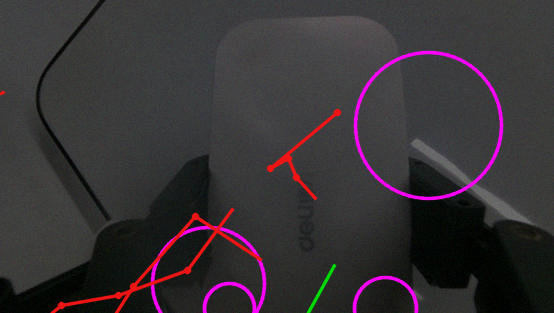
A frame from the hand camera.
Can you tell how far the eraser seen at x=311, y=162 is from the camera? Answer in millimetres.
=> 81
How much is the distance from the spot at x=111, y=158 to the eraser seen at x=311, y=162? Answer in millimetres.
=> 196
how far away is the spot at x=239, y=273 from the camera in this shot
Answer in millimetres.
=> 79
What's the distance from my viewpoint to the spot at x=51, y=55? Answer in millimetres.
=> 275
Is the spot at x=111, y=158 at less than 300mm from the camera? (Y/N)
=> Y
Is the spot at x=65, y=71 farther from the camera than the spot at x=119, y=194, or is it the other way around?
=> spot at x=65, y=71
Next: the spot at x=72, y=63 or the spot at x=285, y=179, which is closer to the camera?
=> spot at x=285, y=179
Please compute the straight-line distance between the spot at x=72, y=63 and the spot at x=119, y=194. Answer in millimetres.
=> 151
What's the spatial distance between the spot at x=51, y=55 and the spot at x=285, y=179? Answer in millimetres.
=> 312
